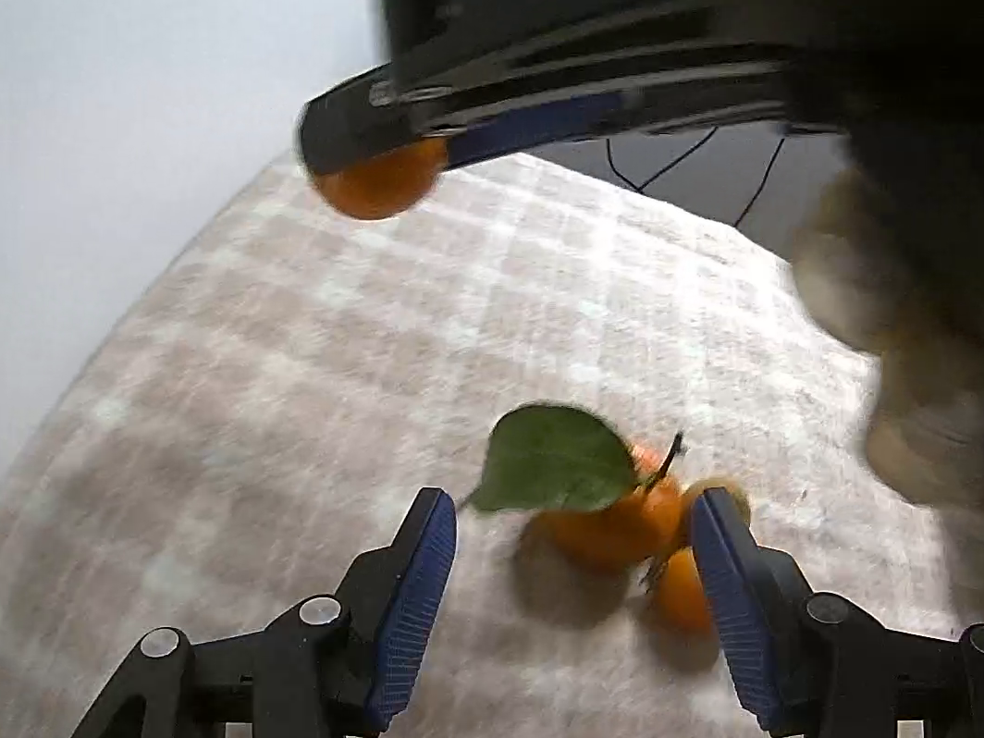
Input: Between the green leaf near [551, 455] and the smaller orange near [387, 183], which would min() with key set to pixel x return, the smaller orange near [387, 183] or the green leaf near [551, 455]?
Output: the smaller orange
Input: If a crop box centered on the smaller orange near [387, 183] were slid until it was centered on the green leaf near [551, 455], would it slide left or right?
Output: right
Input: If you cropped rows off the bottom of the photo one at a time, which of the green leaf near [551, 455] or the smaller orange near [387, 183] would disappear first?
Output: the green leaf
